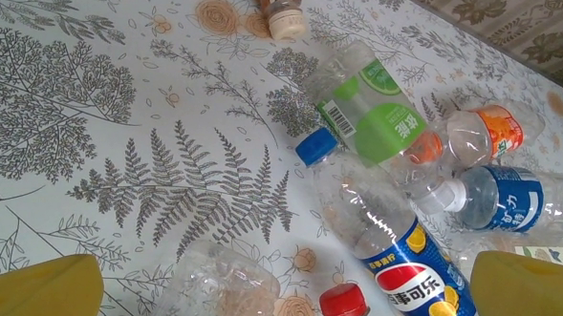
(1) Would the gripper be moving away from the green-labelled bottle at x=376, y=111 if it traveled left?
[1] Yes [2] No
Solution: [1]
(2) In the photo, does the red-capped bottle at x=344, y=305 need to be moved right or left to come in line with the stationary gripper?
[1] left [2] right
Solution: [1]
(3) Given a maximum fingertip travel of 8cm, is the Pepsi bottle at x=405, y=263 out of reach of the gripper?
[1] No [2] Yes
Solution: [2]
